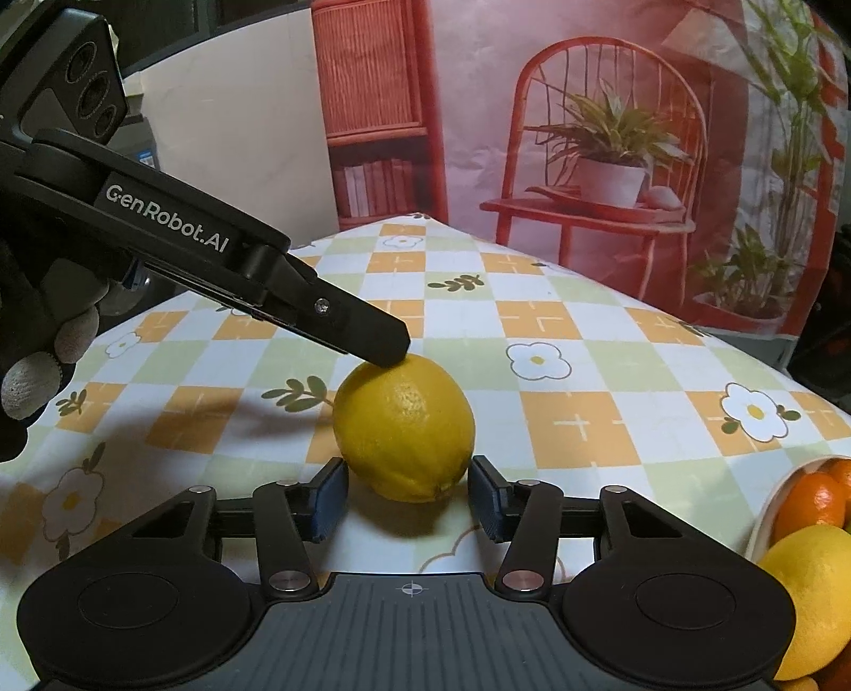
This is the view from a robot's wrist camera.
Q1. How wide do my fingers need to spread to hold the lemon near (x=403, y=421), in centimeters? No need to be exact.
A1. 5 cm

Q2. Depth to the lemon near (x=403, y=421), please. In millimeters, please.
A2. 124 mm

